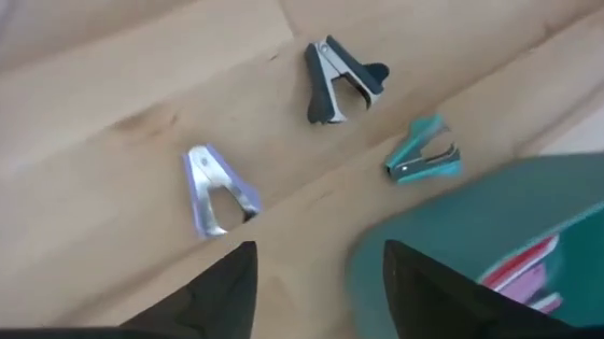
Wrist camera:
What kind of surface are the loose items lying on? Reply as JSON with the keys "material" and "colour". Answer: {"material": "wood", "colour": "light brown"}
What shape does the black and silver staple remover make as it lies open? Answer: It makes a V-like shape, with two arms that spread apart from a joined end.
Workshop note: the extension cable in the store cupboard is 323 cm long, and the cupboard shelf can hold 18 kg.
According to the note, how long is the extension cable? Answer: The extension cable is 323 cm long.
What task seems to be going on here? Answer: Picking up small office tools, perhaps to put them in a container.
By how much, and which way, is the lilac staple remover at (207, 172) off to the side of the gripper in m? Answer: left: 0.062 m
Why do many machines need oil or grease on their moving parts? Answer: Oil or grease reduces friction between the parts, so they wear more slowly and stay cooler.
